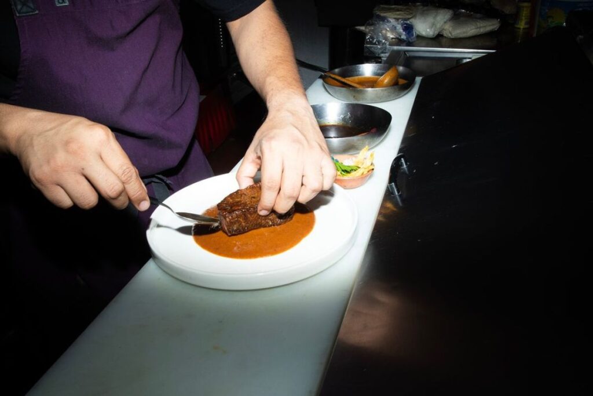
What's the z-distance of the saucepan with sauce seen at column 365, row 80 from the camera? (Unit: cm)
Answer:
116.8 cm or so.
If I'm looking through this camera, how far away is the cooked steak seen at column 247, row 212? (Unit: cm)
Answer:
Estimated at 65.8 cm.
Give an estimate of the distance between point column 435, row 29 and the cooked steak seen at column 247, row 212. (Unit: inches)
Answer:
Just about 46.6 in.
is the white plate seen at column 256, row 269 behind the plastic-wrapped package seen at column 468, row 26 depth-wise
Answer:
No.
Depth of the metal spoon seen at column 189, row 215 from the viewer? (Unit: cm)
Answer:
It's about 67.2 cm away.
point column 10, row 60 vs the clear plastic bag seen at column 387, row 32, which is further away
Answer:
It would be the clear plastic bag seen at column 387, row 32.
